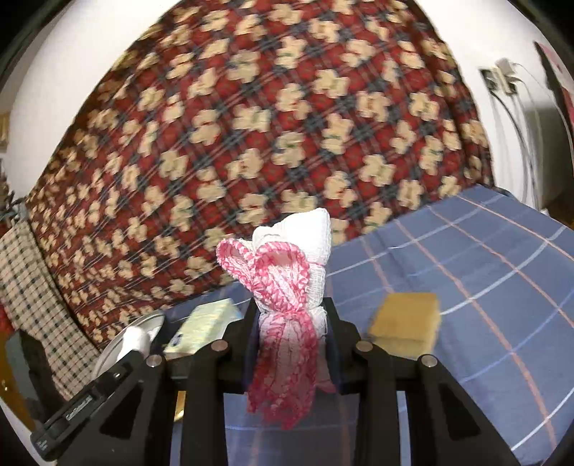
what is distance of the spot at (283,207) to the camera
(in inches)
18.7 inches
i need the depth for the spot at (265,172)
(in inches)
17.2 inches
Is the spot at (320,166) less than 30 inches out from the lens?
Yes
